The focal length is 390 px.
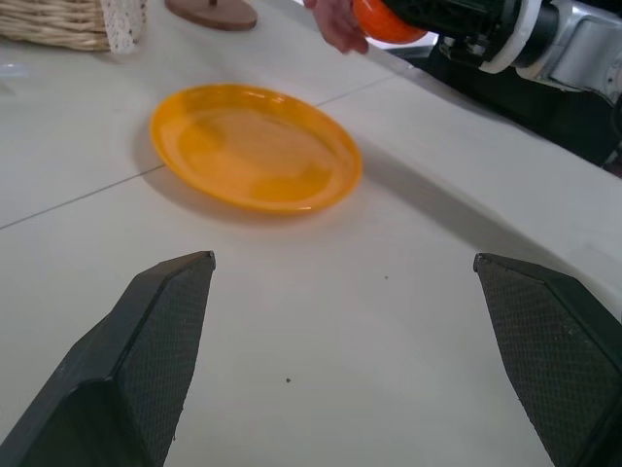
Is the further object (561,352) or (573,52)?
(573,52)

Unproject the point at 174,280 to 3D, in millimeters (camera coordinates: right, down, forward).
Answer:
(-28, 9, 77)

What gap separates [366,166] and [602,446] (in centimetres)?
36.0

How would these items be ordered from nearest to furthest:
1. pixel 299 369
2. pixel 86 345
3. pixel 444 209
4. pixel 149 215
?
pixel 86 345 → pixel 299 369 → pixel 149 215 → pixel 444 209

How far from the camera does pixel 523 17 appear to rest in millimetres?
268

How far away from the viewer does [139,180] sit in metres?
0.297

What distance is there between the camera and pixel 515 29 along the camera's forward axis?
10.70 inches

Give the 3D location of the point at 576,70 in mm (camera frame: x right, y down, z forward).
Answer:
(209, -130, 299)

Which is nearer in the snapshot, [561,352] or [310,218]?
[561,352]

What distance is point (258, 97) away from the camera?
0.406 meters

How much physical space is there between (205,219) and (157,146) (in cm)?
7.2

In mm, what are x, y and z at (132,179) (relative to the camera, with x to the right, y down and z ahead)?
(-139, -43, 296)

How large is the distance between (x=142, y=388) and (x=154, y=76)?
420 millimetres

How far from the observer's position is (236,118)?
387 millimetres

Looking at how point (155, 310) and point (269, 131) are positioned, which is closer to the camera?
point (155, 310)

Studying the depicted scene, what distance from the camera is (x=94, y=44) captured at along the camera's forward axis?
39.7 cm

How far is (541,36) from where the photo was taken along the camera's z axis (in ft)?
0.932

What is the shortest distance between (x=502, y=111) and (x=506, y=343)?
2.140 ft

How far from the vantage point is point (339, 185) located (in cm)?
34.9

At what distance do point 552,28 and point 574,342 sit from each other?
31.0 cm

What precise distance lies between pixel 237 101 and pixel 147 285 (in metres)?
0.361

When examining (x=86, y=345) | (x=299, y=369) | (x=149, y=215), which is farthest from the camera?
(x=149, y=215)

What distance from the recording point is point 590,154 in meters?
0.612
